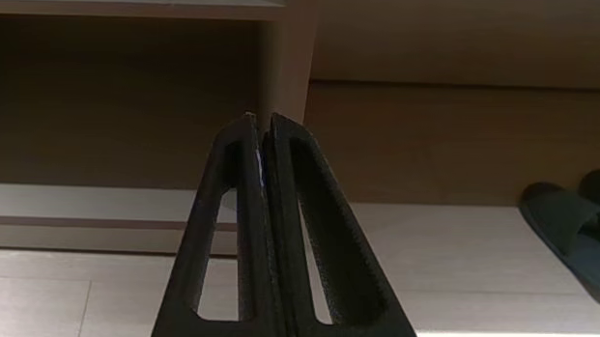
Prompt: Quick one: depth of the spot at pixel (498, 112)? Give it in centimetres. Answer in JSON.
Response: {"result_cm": 138.3}

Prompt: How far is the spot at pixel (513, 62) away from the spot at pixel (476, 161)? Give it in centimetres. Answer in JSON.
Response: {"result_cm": 29.8}

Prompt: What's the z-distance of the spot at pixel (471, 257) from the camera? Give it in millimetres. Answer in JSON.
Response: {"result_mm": 1062}

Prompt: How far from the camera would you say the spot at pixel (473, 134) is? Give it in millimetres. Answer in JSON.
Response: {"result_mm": 1315}

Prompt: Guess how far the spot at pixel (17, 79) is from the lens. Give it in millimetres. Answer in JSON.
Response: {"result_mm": 1183}

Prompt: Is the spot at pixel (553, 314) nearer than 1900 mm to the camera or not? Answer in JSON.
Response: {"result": true}

